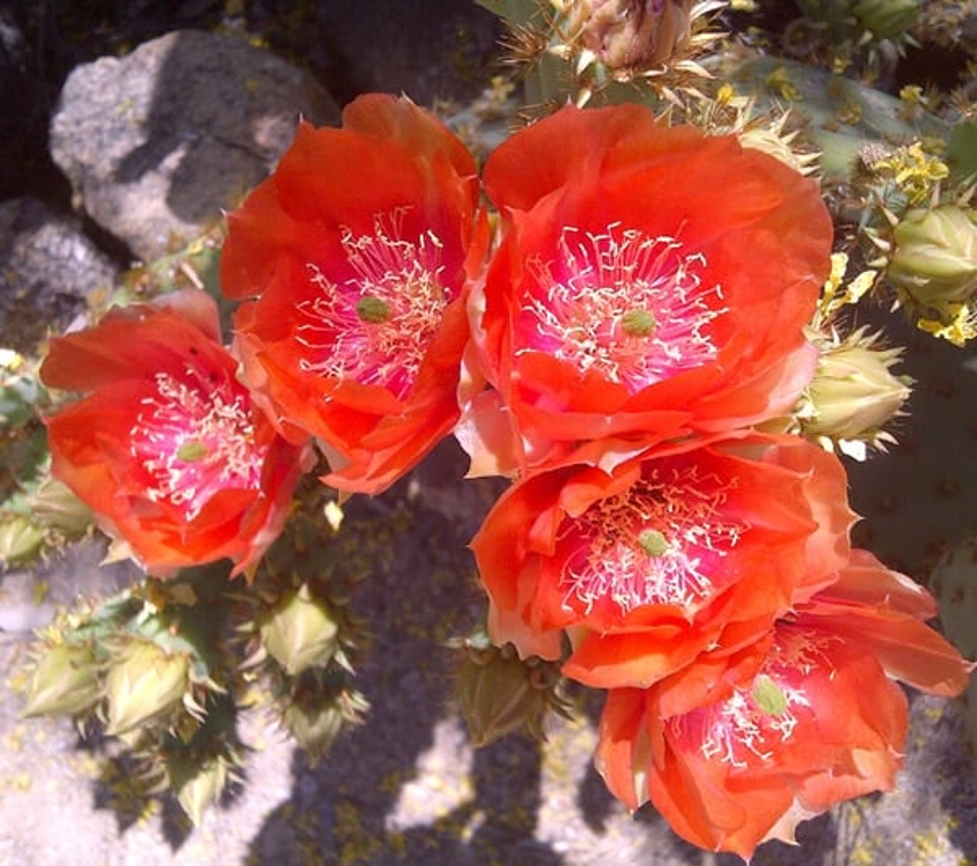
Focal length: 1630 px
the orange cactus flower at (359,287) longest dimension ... 8cm
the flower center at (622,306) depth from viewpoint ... 33cm
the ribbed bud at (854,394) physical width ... 2cm
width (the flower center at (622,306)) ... 4cm
